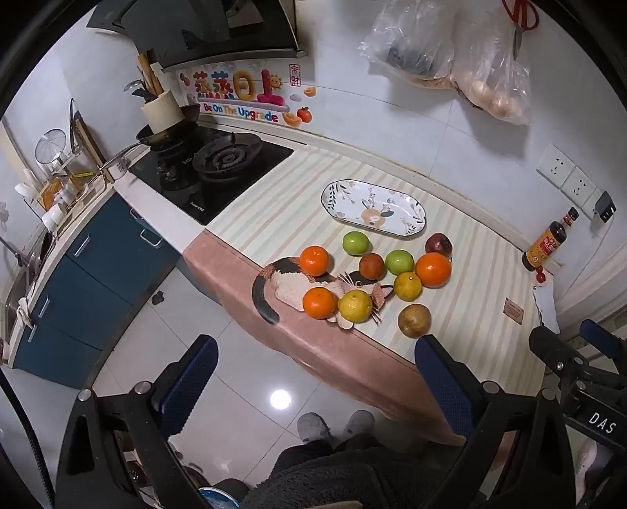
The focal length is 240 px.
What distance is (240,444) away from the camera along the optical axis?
3.023 ft

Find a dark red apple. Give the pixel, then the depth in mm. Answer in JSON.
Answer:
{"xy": [438, 244], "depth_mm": 493}

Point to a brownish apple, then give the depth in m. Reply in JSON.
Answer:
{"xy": [414, 320], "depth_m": 0.410}

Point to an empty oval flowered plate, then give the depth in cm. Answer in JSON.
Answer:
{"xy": [415, 219], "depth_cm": 58.7}

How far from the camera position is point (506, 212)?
0.521 metres

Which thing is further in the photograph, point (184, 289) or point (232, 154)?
point (184, 289)

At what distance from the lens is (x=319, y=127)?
71.3 centimetres

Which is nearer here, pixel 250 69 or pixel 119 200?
pixel 250 69

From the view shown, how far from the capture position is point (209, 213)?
626 mm

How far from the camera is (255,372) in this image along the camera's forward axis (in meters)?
1.122

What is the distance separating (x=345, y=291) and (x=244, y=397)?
36.45 inches

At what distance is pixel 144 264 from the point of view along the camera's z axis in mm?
1182

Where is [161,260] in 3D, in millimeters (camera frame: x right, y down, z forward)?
(-972, -35, 1299)

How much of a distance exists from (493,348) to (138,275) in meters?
1.654

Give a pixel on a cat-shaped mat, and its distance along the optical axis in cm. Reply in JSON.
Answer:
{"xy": [290, 282], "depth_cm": 51.6}

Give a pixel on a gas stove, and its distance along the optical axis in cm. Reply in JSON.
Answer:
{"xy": [220, 165], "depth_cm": 71.2}

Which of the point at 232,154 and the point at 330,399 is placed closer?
the point at 232,154

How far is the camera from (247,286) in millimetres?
514

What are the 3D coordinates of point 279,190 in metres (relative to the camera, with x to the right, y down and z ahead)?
(-0.103, -0.216, 0.662)

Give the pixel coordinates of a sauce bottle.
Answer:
(546, 244)

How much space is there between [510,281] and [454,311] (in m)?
0.228

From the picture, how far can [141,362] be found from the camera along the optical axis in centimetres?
110.8

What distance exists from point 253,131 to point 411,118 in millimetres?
647
